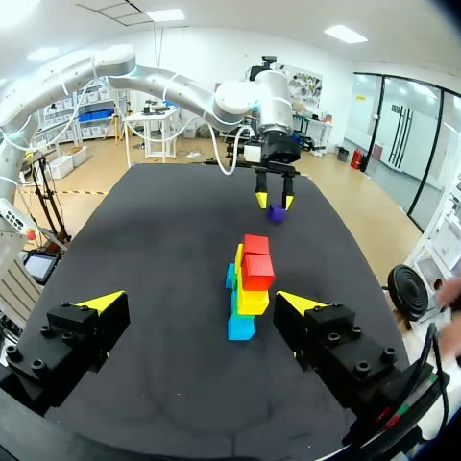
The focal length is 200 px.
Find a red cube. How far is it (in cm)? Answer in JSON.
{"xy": [256, 268], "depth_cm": 20.7}
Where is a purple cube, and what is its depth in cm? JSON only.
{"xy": [276, 213], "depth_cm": 46.9}
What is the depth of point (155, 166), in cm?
69.2
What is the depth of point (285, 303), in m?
0.09
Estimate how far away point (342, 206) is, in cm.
211.5
